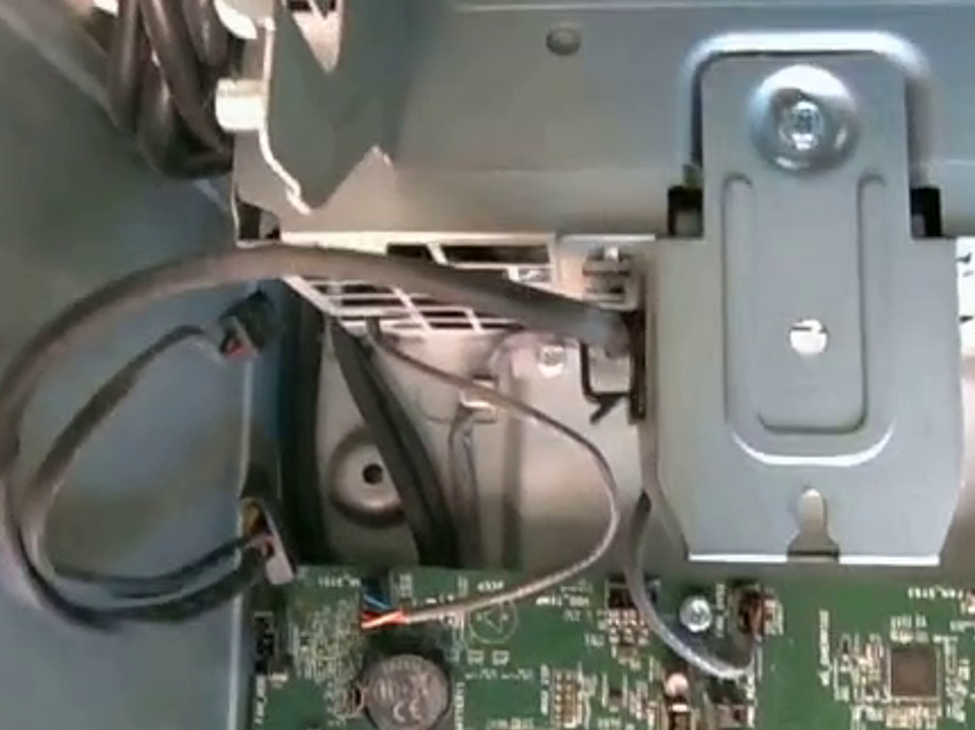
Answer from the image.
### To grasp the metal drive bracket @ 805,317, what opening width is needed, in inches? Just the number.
1.9

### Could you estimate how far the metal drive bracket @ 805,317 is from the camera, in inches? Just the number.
5.7

